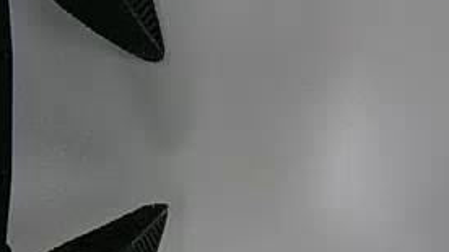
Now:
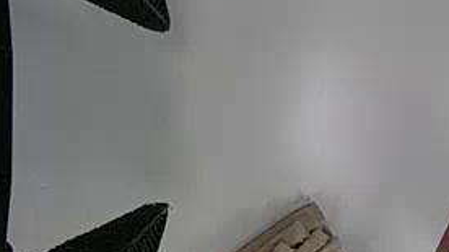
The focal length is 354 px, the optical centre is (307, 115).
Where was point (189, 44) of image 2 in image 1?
[239, 117]
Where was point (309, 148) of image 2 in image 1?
[357, 228]
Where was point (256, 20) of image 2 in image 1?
[316, 91]
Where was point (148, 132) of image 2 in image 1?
[183, 211]
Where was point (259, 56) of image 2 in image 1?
[315, 129]
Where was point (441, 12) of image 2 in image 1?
out of view
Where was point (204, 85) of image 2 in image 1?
[250, 161]
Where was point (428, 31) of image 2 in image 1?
out of view
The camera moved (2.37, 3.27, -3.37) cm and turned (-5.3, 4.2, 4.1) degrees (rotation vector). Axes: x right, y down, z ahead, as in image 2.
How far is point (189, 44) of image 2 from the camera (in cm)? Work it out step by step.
Same point in image 1: (239, 117)
Lens distortion: small
Corrected for the turn = (239, 117) rotated by (5.3, -4.2, -4.1) degrees = (211, 90)
Disparity in y = 90 - 44 = 46 px
Pixels from centre = 90 - 115 = -25 px
Depth = (focal length · move down - pixels from centre · move ahead) / disparity = (354 · 3.27 - (-25) · (-3.37)) / 46 = (1157.58 - 84.25) / 46 = 1073.33 / 46 = 23.3 cm
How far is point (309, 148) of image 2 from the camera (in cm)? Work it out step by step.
Same point in image 1: (357, 228)
Lens distortion: small
Corrected for the turn = (357, 228) rotated by (5.3, -4.2, -4.1) degrees = (336, 189)
Disparity in y = 189 - 148 = 41 px
Pixels from centre = 189 - 115 = 74 px
Depth = (focal length · move down - pixels from centre · move ahead) / disparity = (354 · 3.27 - 74 · (-3.37)) / 41 = (1157.58 - (-249.38)) / 41 = 1406.96 / 41 = 34.3 cm
